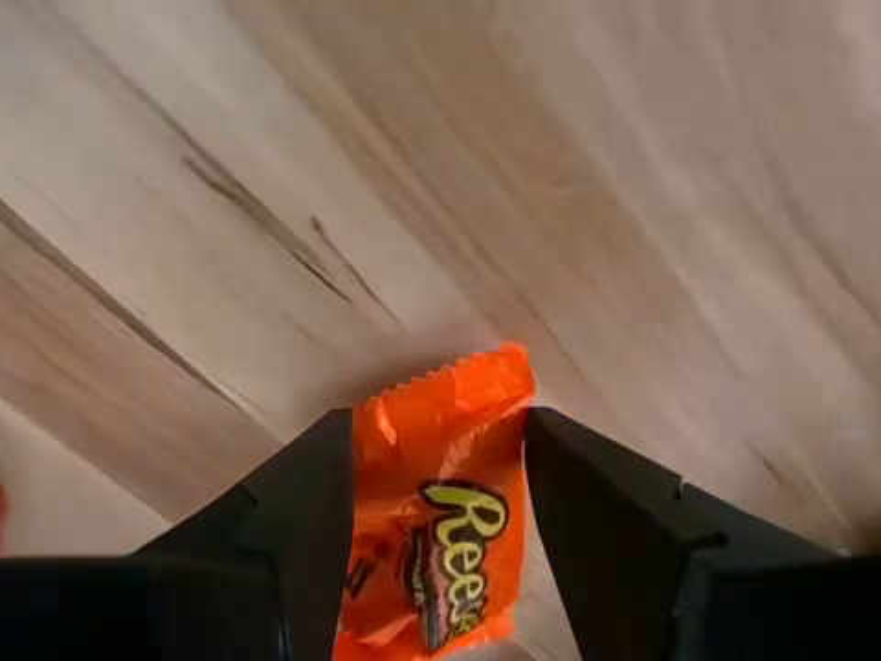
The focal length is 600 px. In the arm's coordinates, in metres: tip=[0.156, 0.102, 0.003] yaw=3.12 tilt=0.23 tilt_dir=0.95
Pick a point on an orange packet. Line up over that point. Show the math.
Orange packet: at (437, 553)
Spot straight below the gripper: (451, 432)
Gap right in the image: about -0.001 m
Gap up in the image: about -0.013 m
Image right, in the arm's axes = (cos(yaw), sin(yaw)) = (cos(3.12), sin(3.12)) = (-1.000, 0.022)
Image up, in the arm's axes = (-sin(yaw), cos(yaw)) = (-0.022, -1.000)
Move = gap right * image right + gap up * image up = -0.001 * (-1.000, 0.022) + (-0.013) * (-0.022, -1.000) = (0.001, 0.013) m
Target = tip + move = (0.156, 0.102) + (0.001, 0.013) = (0.157, 0.115) m
Distance to move = sqrt(0.001^2 + 0.013^2) = 0.013 m
Lined up before the move (within 0.02 m)? 0.013 < 0.02, so yes
